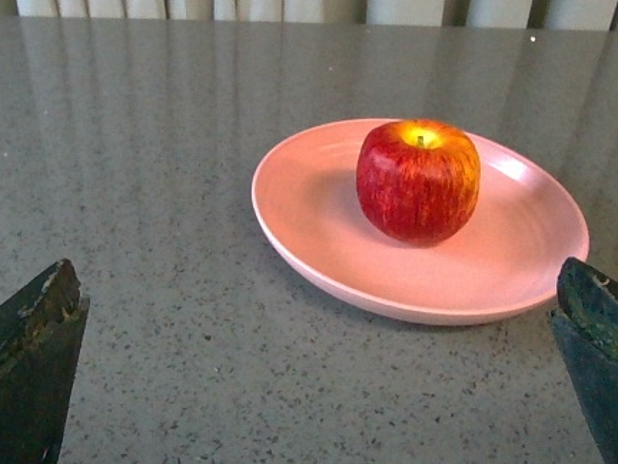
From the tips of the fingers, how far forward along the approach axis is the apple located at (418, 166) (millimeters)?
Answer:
~180 mm
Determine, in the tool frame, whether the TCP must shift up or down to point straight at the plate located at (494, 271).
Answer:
Down
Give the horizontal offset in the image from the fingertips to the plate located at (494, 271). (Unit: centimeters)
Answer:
12.4 cm to the right
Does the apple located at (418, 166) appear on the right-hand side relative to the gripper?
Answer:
Yes
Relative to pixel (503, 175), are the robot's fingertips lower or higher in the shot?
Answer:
Lower
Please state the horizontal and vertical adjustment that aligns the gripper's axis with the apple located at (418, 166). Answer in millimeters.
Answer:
77 mm to the right, 91 mm down
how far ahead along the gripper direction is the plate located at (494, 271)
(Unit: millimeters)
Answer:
~163 mm
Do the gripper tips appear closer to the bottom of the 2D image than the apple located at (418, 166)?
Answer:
Yes
